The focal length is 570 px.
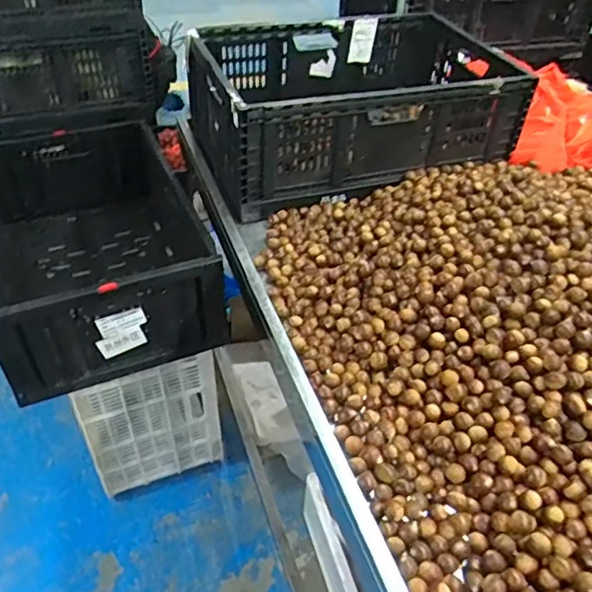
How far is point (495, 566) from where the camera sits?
582 mm

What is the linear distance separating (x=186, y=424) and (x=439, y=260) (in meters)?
0.856

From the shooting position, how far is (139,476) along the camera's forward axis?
1523 mm

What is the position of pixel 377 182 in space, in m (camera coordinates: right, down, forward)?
(0.162, -0.224, 1.124)

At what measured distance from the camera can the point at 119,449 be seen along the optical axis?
1.421 meters

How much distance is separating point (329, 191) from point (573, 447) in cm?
61.8

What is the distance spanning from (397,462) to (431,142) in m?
0.643

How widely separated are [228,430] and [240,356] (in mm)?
233

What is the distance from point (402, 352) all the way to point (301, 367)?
13.9 cm

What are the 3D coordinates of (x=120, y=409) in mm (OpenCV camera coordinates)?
(-399, 257, 1308)

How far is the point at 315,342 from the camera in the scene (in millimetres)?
817

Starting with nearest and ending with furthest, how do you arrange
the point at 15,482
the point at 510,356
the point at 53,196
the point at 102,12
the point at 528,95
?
the point at 510,356 < the point at 528,95 < the point at 102,12 < the point at 53,196 < the point at 15,482

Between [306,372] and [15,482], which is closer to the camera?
[306,372]

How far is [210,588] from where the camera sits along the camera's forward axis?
1383 mm

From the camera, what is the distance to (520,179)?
1.036m

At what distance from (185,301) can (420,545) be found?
1.937 ft

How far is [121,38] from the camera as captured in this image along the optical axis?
126.3 cm

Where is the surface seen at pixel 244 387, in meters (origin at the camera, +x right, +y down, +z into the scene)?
(-0.145, 0.256, 1.609)

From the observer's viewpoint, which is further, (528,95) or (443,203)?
(528,95)

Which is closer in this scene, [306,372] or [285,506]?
[306,372]

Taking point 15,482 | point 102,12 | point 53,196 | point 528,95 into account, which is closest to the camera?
point 528,95

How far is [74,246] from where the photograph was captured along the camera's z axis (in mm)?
1344

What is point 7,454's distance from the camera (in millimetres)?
1599
